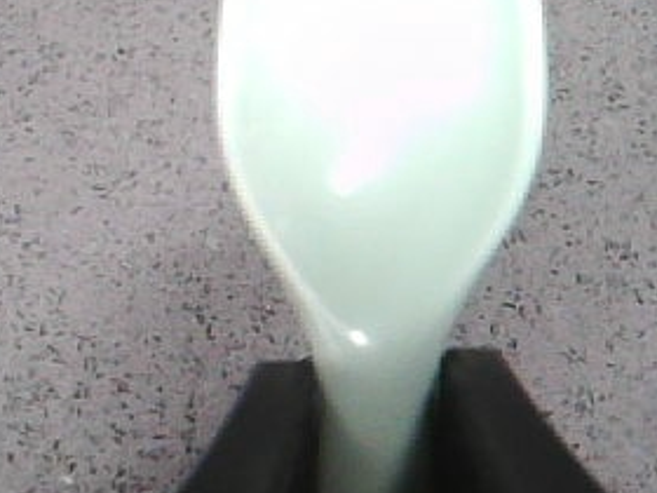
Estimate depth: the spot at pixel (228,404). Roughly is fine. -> 302 millimetres
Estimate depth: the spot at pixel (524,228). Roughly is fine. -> 315 millimetres
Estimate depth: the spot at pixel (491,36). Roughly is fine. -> 109 millimetres
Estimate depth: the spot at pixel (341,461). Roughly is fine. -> 114 millimetres
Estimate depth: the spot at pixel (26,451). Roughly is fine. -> 300 millimetres
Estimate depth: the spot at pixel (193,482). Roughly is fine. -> 93 millimetres
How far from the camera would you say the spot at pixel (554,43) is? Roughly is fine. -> 331 millimetres
